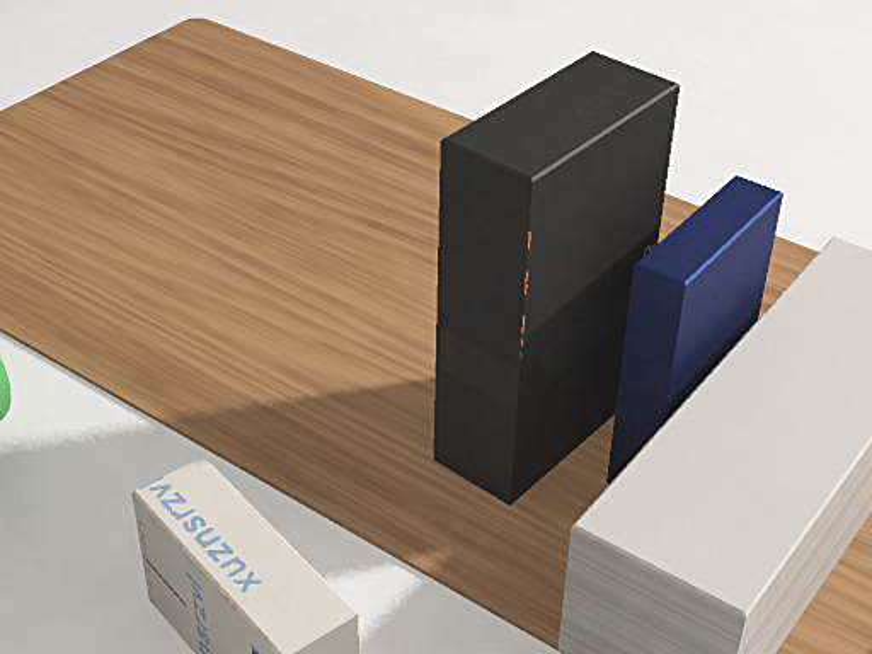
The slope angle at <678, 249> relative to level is 0°.
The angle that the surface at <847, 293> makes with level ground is 0°.
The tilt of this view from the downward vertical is 52°.
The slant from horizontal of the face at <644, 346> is 90°.
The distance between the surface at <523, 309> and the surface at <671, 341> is 47 millimetres.
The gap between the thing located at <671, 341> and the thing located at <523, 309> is 15 millimetres.
